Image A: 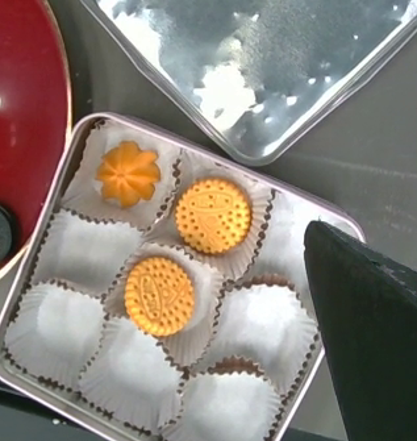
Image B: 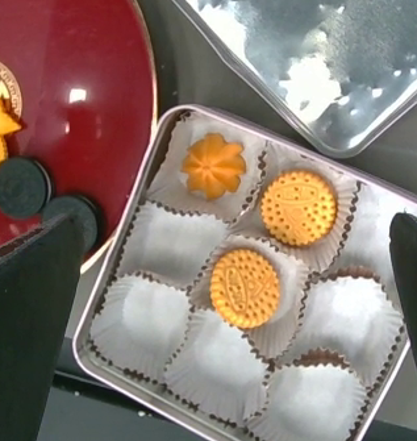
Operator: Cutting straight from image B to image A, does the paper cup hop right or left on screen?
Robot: left
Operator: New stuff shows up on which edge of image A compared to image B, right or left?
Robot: right
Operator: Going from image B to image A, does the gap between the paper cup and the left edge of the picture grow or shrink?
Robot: shrink
